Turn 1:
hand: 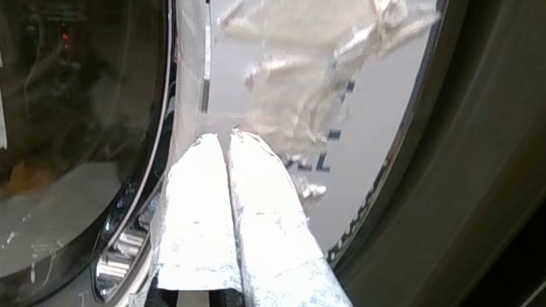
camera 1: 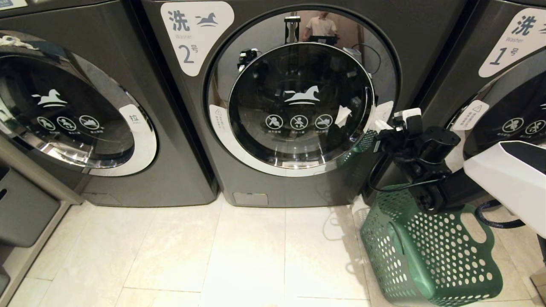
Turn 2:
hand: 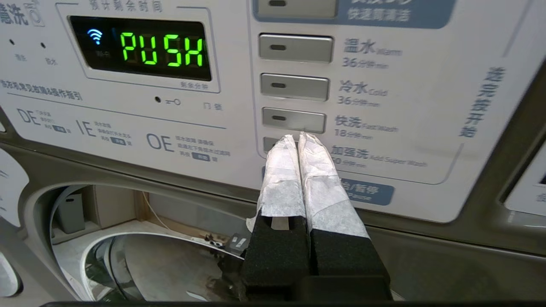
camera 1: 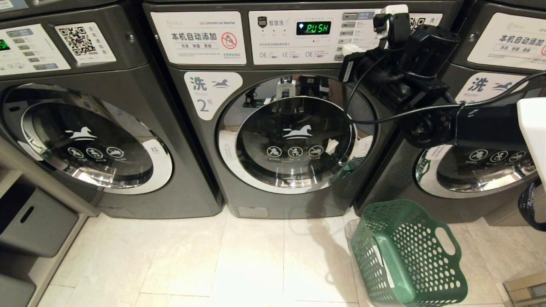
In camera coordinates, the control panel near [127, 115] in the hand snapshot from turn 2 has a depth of 18 centimetres.
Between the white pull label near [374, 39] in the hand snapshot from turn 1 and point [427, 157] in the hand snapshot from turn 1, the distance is 6 centimetres.
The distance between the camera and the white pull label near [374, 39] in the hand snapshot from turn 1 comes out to 16 centimetres.
